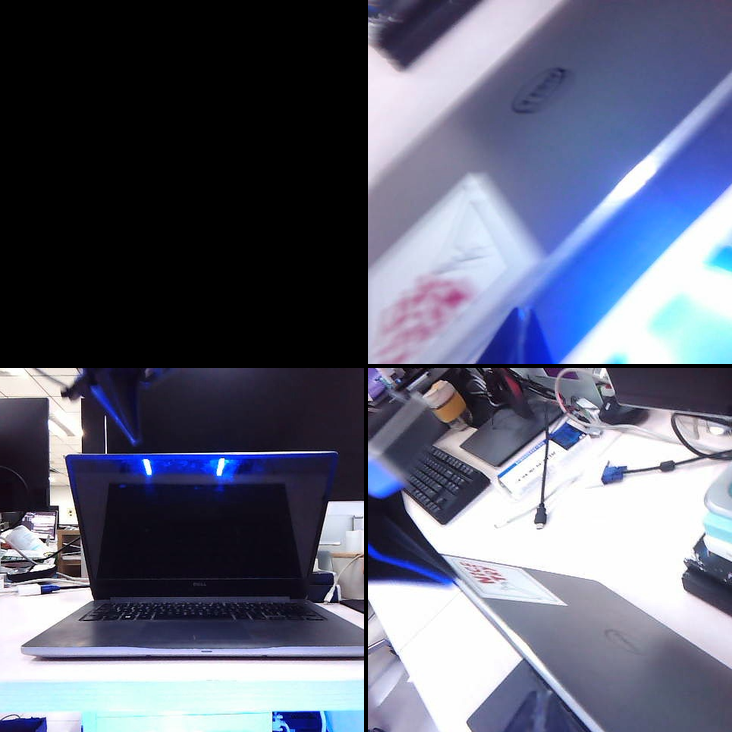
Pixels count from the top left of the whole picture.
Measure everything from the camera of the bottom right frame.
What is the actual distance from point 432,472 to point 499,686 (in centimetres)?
59.8

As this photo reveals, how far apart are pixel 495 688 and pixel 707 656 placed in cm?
26.5

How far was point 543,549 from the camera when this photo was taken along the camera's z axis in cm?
64.1

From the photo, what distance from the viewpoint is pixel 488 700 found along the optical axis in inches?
19.65

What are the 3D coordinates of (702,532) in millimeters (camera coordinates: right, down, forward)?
(199, -22, 506)

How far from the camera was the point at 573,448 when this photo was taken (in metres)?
0.754

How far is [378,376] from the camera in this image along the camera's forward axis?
1.230 m

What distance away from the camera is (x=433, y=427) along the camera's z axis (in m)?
0.217

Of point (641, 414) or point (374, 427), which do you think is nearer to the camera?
point (374, 427)

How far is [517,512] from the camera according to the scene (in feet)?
2.433

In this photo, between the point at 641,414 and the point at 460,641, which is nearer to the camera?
the point at 460,641

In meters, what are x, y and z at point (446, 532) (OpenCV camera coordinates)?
(-0.207, -0.034, 0.818)

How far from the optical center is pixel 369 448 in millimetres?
196

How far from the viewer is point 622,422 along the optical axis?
743 mm

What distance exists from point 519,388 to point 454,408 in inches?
10.20

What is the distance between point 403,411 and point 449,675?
1.436 ft

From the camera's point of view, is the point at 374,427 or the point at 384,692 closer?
the point at 374,427

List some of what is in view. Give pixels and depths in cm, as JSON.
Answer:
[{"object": "black keyboard", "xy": [442, 483], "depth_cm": 88.7}]
